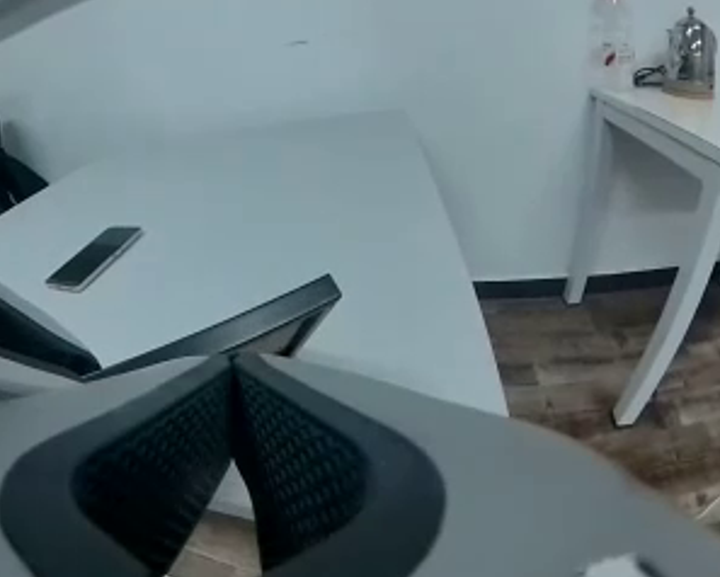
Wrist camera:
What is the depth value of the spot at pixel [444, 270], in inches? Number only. 15.6
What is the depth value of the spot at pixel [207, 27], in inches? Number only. 32.5
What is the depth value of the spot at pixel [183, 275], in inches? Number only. 16.0
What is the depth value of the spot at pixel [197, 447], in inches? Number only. 3.4
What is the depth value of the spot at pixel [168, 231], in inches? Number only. 19.5
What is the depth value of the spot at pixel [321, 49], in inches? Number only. 34.6
